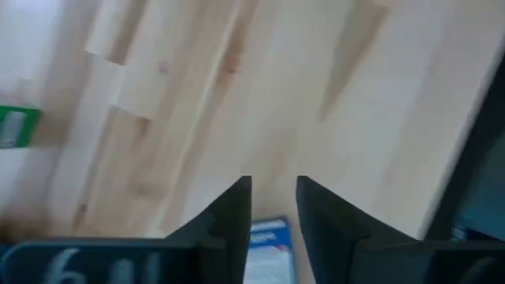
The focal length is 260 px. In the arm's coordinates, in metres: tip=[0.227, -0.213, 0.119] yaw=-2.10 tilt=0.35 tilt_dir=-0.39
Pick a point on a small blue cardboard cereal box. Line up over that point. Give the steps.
Small blue cardboard cereal box: pixel (271, 259)
Going straight down, the gripper lands at: (272, 165)
Gap right in the picture ≈ -0.002 m
Gap up in the picture ≈ -0.079 m
Picture right, in the arm's axes = (cos(yaw), sin(yaw)) = (cos(-2.10), sin(-2.10)) = (-0.505, -0.863)
Picture up, in the arm's axes = (-sin(yaw), cos(yaw)) = (0.863, -0.505)
Move = gap right × picture right + gap up × picture up = -0.002 × (-0.505, -0.863) + (-0.079) × (0.863, -0.505) = (-0.067, 0.042) m
Goal = tip + move = (0.227, -0.213) + (-0.067, 0.042) = (0.160, -0.171) m
Distance to move = √((-0.067)² + 0.042²) = 0.079 m
Already lined up (within 0.02 m)? 0.079 ≥ 0.02, so no
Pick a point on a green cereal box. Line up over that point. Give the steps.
Green cereal box: pixel (20, 114)
Going straight down, the gripper lands at: (272, 165)
Gap right in the picture ≈ -0.238 m
Gap up in the picture ≈ 0.048 m
Picture right, in the arm's axes = (cos(yaw), sin(yaw)) = (cos(-2.10), sin(-2.10)) = (-0.505, -0.863)
Picture up, in the arm's axes = (-sin(yaw), cos(yaw)) = (0.863, -0.505)
Move = gap right × picture right + gap up × picture up = -0.238 × (-0.505, -0.863) + 0.048 × (0.863, -0.505) = (0.162, 0.181) m
Goal = tip + move = (0.227, -0.213) + (0.162, 0.181) = (0.389, -0.032) m
Distance to move = √(0.162² + 0.181²) = 0.243 m
Already lined up (within 0.02 m)? 0.243 ≥ 0.02, so no
